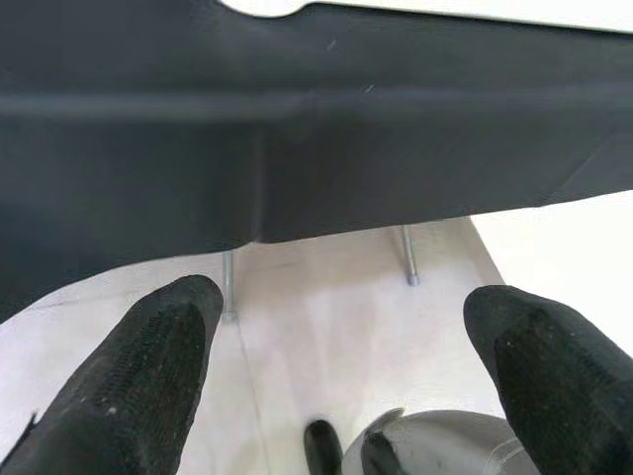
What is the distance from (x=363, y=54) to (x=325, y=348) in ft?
2.31

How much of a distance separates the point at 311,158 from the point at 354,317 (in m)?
0.71

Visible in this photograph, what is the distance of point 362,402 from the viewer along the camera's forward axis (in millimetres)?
795

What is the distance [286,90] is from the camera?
188mm

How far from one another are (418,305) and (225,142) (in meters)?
0.82

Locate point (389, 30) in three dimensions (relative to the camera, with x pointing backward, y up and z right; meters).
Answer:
(-0.224, 0.117, 0.041)

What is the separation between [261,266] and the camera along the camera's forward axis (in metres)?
0.90

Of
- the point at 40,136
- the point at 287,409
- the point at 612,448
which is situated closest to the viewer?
the point at 612,448

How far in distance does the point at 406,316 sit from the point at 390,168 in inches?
28.48

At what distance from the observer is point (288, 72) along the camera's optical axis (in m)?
0.19

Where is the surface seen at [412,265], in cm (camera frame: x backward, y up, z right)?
(-97.3, -6.4, 23.2)

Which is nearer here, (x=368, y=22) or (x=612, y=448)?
(x=612, y=448)

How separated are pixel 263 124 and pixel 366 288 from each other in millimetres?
766

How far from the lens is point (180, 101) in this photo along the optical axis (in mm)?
173

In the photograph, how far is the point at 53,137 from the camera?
0.539 ft

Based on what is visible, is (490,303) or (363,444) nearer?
(490,303)

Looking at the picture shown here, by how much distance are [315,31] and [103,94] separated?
0.11 metres

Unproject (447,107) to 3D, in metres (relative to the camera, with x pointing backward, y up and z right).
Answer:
(-0.217, 0.071, 0.071)

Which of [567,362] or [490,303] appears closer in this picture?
[567,362]

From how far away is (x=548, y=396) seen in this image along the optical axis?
7.0 centimetres

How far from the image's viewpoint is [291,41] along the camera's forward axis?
20.1 centimetres

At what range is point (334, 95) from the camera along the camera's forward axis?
0.644 ft

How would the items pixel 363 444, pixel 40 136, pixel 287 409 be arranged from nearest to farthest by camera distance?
pixel 40 136 → pixel 363 444 → pixel 287 409
